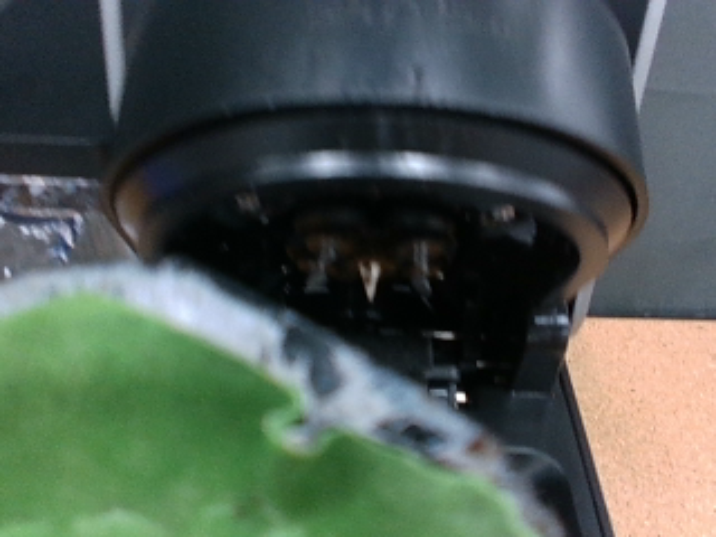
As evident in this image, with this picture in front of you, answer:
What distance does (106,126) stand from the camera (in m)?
0.208

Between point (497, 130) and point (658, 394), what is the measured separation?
0.487m

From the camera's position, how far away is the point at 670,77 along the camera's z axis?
0.476m

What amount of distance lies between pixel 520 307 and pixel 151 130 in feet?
0.322

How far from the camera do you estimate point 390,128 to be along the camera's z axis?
0.319ft

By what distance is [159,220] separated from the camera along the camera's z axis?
118mm

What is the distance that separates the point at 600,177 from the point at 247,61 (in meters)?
0.058

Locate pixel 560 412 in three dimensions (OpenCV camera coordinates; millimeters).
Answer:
(51, 38, 182)

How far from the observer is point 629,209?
0.123 metres

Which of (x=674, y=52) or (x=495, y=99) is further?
(x=674, y=52)

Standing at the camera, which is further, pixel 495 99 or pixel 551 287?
pixel 551 287

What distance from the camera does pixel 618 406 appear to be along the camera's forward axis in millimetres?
517

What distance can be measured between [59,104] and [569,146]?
6.74 inches

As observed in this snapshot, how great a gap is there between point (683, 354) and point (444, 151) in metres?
0.526

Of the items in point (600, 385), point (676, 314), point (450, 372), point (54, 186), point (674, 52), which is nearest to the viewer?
point (450, 372)

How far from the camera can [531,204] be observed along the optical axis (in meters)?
0.107

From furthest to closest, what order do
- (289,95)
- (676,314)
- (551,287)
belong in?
(676,314) > (551,287) > (289,95)

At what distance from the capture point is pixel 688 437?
0.500m

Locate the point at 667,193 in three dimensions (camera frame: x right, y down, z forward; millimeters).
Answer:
(230, -57, 532)

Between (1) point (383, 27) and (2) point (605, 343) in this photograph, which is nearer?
(1) point (383, 27)

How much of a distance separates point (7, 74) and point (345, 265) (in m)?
0.157

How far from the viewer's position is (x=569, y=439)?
0.176m

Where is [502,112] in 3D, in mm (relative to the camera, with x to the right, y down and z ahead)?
(19, -22, 98)
